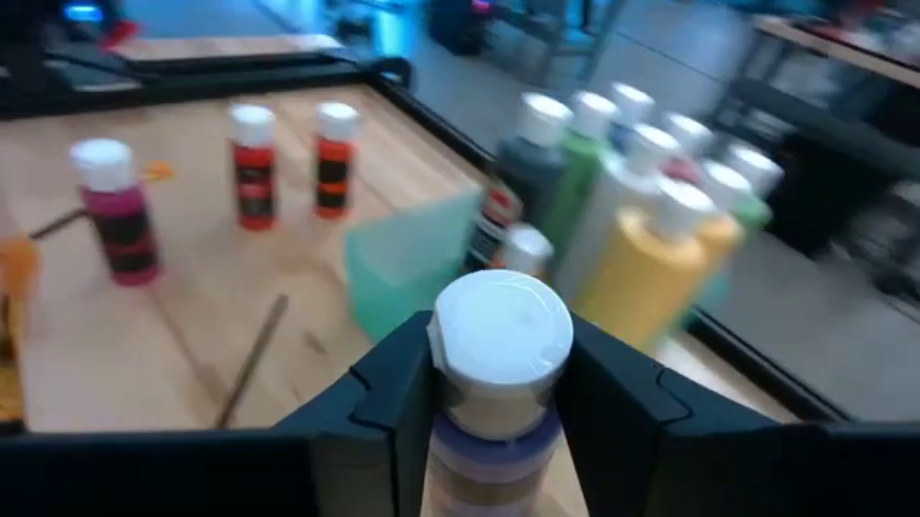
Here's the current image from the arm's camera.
the purple bottle located at (101, 155) tip-to-tip length ... 101 mm
spatial distance the yellow bottle located at (643, 286) to the purple bottle located at (101, 155) ... 322 mm
